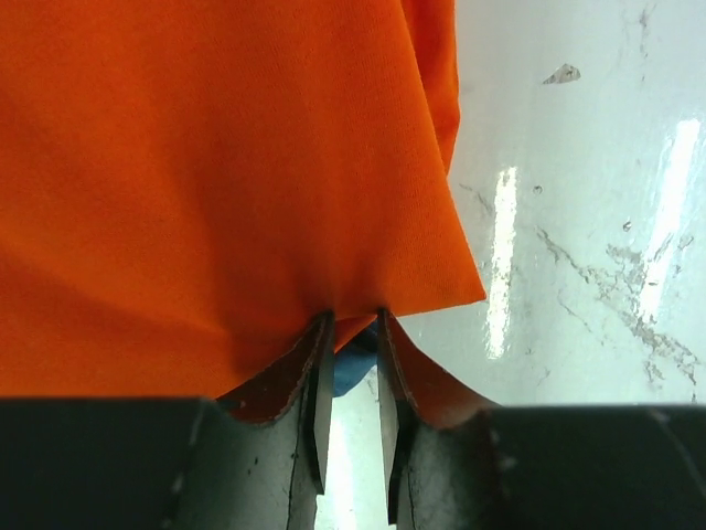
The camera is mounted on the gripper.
Please report the distance between the lens and the orange-red t-shirt at (199,166). In centimetres, please. Format: JSON
Answer:
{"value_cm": 13.2}
Identify the one closer to the camera: the surface at (478,331) or the surface at (427,160). Format: JSON
Answer:
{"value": "surface at (427,160)"}
How much deeper does the surface at (368,481) sit in the image than the surface at (559,72), in centimetres? Format: JSON
Answer:
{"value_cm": 7.6}
Which is more close to camera, the surface at (410,202) or the surface at (289,322)? Format: JSON
Answer:
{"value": "surface at (410,202)"}
